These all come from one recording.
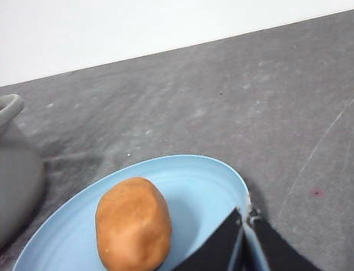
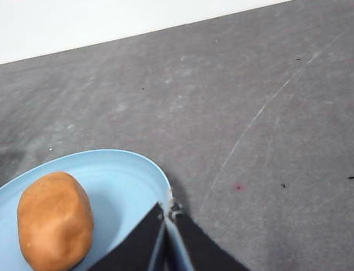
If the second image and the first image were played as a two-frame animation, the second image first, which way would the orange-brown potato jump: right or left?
Right
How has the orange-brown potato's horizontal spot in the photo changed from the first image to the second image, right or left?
Left
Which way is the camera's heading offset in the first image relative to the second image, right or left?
Left
